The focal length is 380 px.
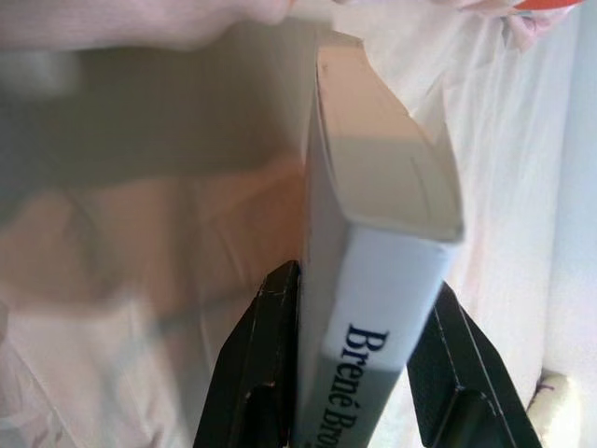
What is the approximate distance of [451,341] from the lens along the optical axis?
0.07 meters

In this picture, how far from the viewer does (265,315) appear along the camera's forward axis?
76 millimetres

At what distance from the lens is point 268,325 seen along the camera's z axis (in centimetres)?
7.5

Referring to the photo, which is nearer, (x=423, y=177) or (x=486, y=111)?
(x=423, y=177)

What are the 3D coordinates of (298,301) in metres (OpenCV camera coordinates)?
(-0.001, 0.016, 0.079)

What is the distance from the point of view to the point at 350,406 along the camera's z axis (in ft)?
0.22

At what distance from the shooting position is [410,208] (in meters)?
0.06

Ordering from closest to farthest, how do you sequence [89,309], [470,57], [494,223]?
[89,309], [470,57], [494,223]

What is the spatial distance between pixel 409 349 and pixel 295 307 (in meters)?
0.03

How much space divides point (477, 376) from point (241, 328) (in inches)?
1.73

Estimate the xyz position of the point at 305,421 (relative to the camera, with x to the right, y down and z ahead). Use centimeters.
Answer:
(0.1, 3.7, 7.1)

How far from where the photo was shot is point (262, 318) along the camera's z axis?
0.248ft

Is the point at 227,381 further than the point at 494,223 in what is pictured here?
No

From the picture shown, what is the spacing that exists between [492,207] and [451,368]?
331 millimetres

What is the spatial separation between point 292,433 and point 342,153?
0.05m

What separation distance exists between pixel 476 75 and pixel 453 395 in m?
0.28

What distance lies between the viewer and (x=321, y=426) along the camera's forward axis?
7.1 centimetres

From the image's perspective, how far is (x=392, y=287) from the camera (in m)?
0.06

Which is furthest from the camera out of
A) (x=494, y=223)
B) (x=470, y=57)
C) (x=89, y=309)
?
(x=494, y=223)

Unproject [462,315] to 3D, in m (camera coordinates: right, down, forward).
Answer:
(0.033, 0.019, 0.078)

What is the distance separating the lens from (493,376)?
6.8 cm

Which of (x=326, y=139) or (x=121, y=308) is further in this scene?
(x=121, y=308)

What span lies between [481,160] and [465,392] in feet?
0.97
